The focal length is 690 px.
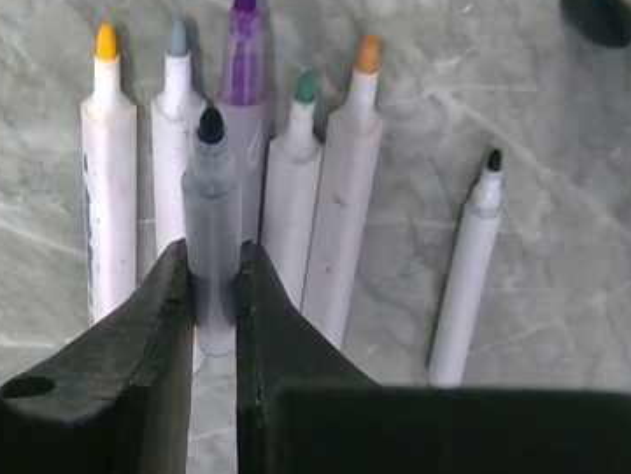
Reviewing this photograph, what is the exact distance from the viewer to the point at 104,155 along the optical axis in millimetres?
151

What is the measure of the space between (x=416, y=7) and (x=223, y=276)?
0.233 ft

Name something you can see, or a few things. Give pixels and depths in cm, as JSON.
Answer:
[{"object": "lone uncapped pen", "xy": [468, 264], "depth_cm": 18.6}, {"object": "uncapped pen barrel", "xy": [212, 215], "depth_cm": 11.1}]

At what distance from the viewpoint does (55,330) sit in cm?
20.3

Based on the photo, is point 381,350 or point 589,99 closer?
point 589,99

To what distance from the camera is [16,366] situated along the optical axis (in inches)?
8.35

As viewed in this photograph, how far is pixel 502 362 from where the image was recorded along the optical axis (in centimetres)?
22.5

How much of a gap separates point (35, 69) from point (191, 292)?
0.065m

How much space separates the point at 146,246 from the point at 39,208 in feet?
0.097

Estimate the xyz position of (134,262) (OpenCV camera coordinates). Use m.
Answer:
(-0.048, 0.007, 0.181)

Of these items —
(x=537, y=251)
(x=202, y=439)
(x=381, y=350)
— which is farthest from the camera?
(x=202, y=439)

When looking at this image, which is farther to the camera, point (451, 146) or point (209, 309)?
point (451, 146)

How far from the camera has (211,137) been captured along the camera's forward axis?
0.334ft

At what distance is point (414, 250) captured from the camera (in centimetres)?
19.1

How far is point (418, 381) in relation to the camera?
22.8 centimetres

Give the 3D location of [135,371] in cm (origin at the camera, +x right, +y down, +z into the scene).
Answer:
(-2.1, 1.6, 8.1)

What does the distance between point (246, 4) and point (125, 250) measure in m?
0.071

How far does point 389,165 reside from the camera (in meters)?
0.172
